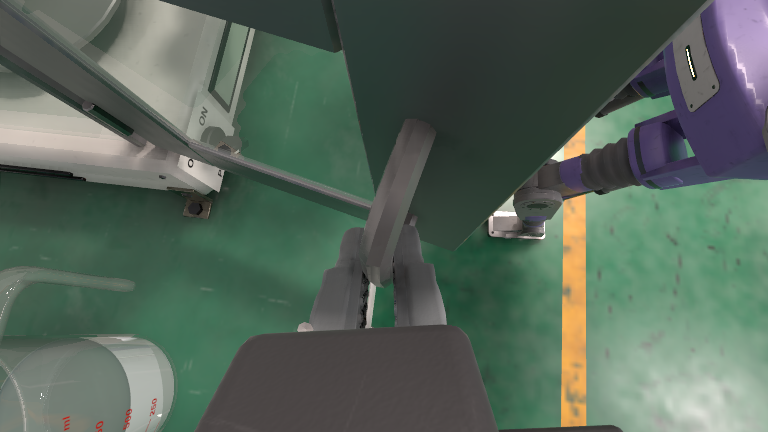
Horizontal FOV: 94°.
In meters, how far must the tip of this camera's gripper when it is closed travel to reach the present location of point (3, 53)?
0.212

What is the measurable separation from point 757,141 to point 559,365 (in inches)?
34.64

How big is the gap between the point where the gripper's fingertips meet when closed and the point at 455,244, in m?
0.074

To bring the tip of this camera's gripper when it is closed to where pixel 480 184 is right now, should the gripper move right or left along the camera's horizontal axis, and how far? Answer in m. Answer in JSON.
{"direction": "right", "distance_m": 0.034}

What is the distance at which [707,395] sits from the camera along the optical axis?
1.031 meters

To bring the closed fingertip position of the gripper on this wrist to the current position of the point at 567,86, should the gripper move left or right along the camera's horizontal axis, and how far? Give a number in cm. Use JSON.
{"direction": "right", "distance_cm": 3.4}

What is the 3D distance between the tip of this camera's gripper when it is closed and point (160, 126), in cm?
15.2

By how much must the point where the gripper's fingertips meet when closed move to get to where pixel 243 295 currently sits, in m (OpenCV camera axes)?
(-0.131, 0.062, 0.170)

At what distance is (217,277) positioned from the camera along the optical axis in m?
0.344

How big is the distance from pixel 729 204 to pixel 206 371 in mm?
1527

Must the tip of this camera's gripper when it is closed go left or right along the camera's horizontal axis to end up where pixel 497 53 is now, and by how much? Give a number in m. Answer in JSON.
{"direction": "right", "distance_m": 0.021}

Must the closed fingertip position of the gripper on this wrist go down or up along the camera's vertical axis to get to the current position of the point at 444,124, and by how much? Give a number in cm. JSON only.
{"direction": "up", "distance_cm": 3.6}

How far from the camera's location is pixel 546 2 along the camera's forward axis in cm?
5.1

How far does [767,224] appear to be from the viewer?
1138 millimetres

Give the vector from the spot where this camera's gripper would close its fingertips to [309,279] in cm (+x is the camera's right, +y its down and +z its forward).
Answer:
(-6.9, 4.7, 17.1)

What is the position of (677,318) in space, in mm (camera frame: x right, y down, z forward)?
(880, 307, 1083)

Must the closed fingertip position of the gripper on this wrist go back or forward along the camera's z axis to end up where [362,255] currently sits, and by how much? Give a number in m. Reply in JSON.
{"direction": "back", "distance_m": 0.070}

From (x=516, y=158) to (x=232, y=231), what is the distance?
0.318 m

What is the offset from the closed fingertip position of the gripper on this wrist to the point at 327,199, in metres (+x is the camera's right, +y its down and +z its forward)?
(-0.036, -0.023, 0.069)

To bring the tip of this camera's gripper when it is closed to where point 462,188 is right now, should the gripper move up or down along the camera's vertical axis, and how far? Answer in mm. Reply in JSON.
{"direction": "up", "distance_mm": 22}
